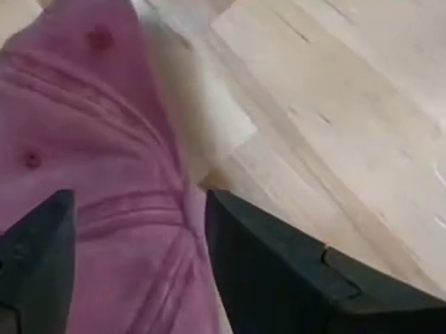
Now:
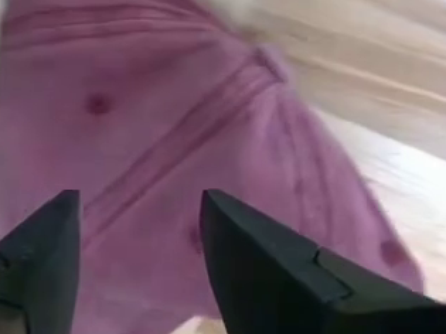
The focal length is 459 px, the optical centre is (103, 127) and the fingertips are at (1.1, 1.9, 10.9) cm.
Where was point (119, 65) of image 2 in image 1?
[53, 131]
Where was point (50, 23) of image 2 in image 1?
[21, 67]
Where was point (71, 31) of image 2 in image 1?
[33, 83]
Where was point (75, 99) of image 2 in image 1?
[12, 143]
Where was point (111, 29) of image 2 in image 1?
[65, 98]
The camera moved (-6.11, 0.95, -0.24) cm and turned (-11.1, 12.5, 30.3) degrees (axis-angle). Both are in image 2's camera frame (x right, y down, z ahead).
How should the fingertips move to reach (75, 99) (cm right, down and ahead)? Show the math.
Same point in image 1: (12, 143)
Lens distortion: small
Without the rotation = (12, 143) rotated by (11.1, -12.5, -30.3) degrees = (-96, 130)
Disparity in x = -96 − 75 = -171 px
Pixels from centre = -96 − 103 = -199 px
Depth = (focal length × move right − pixels from centre × move ahead) ÷ disparity = (459 × (-6.11) − (-199) × (-0.24)) ÷ (-171) = (-2804.49 − 47.76) ÷ (-171) = -2852.25 ÷ (-171) = 16.7 cm
Right of the camera = (x − centre x) × depth ÷ focal length = (75 − 103) × 16.7 ÷ 459 = -1.0 cm
Down from the camera = (y − centre y) × depth ÷ focal length = (99 − 127) × 16.7 ÷ 459 = -1.0 cm
From the fingertips = (right, down, depth) − fingertips = (-1.0, -1.0, 16.7) − (1.1, 1.9, 10.9) = (-2.1, -2.9, 5.8) cm
Between the fingers? no
